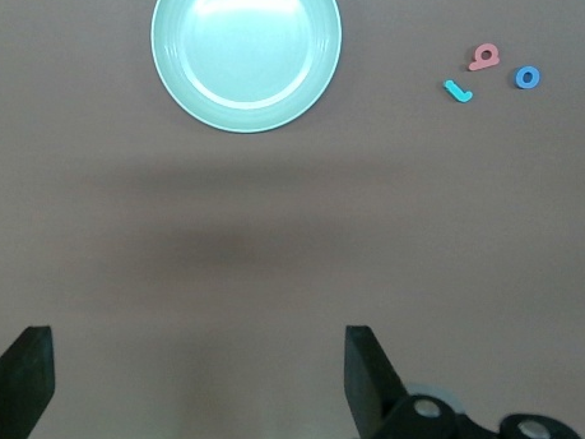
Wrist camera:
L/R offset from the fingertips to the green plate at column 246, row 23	Right by 0.025 metres
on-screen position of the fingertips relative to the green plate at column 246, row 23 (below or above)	Below
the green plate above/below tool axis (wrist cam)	Up by 0.164 metres
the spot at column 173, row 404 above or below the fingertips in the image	Below
